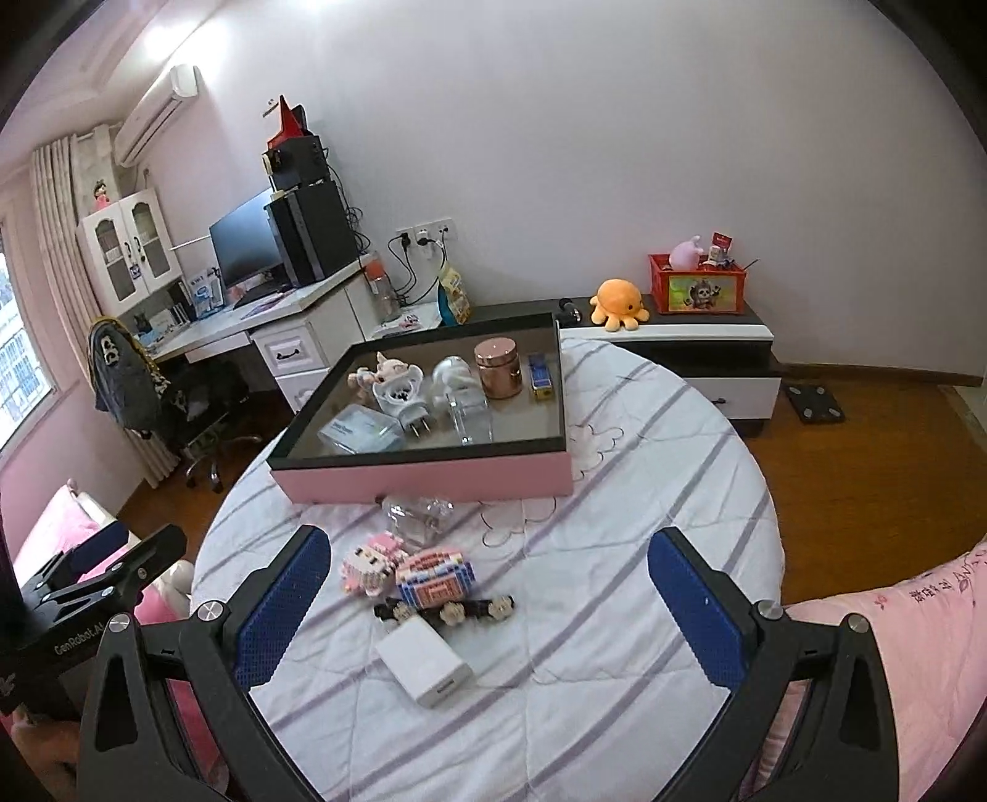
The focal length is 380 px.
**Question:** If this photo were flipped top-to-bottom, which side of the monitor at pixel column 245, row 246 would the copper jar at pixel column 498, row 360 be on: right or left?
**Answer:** right

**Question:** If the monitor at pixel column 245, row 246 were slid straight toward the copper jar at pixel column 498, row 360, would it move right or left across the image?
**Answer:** right

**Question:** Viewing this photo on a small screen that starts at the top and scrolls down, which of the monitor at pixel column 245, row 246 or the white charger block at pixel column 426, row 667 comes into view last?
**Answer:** the white charger block

